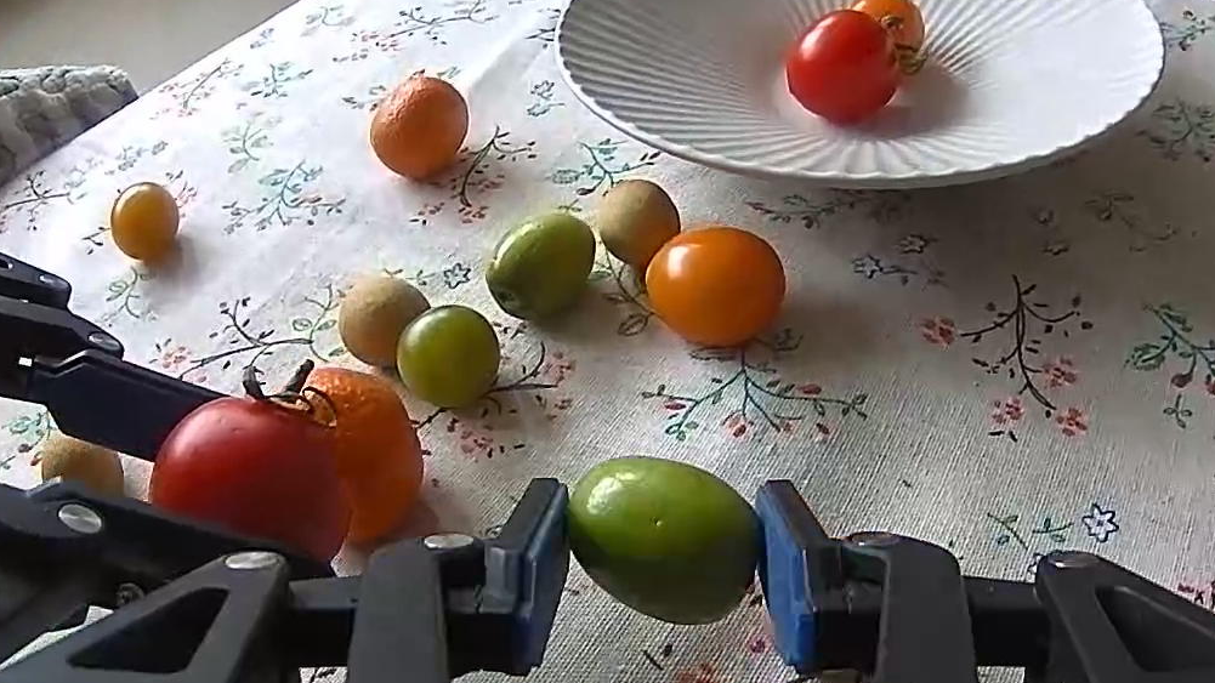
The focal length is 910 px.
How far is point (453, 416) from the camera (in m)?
0.236
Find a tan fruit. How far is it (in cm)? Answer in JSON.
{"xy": [380, 303], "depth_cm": 24.1}
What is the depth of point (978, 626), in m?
0.090
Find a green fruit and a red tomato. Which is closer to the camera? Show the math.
Green fruit: pixel (664, 533), depth ≈ 13.4 cm
Red tomato: pixel (839, 73), depth ≈ 28.4 cm
Depths: 13.4 < 28.4
Answer: green fruit
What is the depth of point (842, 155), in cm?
26.2
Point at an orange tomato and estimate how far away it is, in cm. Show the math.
Pixel: (717, 282)
Opposite edges: (646, 287), (784, 287)
Size in pixels = 784 - 646 = 138 px
Actual size ≈ 3.6 cm
Depth = focal length · actual size / size in pixels = 910 · 3.6 / 138 = 23.7 cm
